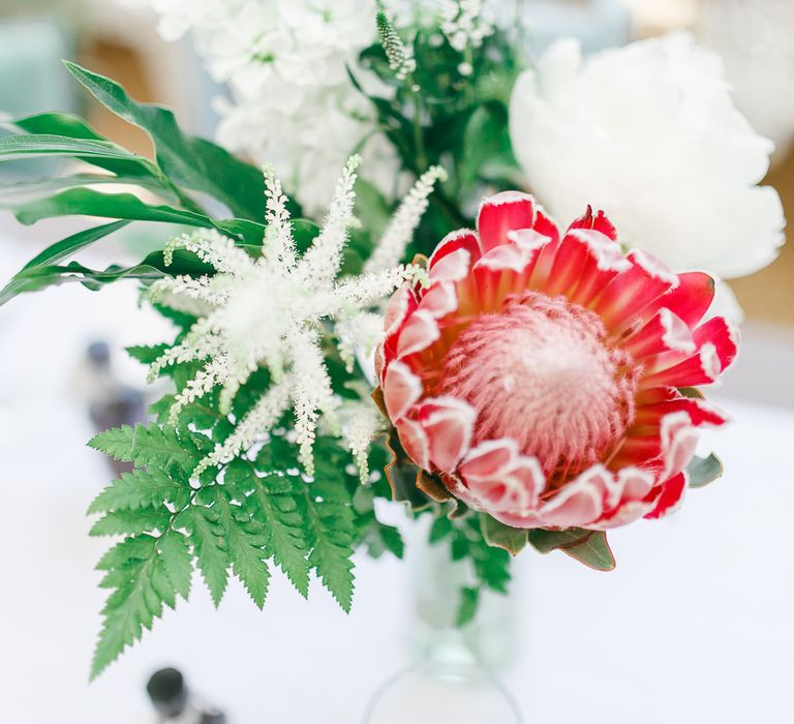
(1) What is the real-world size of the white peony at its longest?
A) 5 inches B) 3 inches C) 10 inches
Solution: A) 5 inches
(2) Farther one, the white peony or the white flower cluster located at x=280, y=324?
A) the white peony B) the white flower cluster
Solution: A) the white peony
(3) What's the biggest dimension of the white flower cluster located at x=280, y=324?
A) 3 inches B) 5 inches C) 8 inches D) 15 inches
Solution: B) 5 inches
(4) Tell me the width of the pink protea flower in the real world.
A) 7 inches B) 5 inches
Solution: B) 5 inches
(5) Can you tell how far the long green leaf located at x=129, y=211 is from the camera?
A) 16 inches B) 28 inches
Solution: A) 16 inches
